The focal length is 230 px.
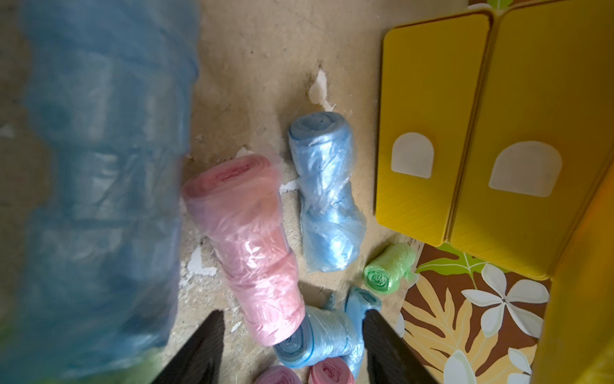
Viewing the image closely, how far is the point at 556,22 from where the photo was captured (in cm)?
14.0

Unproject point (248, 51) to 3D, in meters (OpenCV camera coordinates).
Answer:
(-0.029, -0.064, 0.112)

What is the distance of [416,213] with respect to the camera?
0.242m

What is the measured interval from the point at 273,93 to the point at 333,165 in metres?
0.050

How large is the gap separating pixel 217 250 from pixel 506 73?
0.676 feet

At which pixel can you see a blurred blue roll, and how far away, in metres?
(102, 166), 0.058 metres

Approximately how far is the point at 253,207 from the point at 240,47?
0.071 m

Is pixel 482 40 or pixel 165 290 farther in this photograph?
pixel 482 40

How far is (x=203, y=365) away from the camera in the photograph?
0.073 metres

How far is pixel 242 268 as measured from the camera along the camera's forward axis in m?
0.105

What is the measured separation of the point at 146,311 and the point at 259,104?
0.098 meters

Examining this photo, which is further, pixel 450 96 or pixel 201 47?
pixel 450 96

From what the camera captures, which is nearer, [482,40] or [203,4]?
[203,4]

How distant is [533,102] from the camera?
6.26 inches

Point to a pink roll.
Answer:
(251, 239)

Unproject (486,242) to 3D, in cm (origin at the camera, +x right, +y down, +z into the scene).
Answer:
(15.9, 4.2, 21.7)

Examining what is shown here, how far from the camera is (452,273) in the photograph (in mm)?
609

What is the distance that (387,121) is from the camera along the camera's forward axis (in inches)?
8.73

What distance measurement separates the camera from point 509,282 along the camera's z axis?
54.9 cm
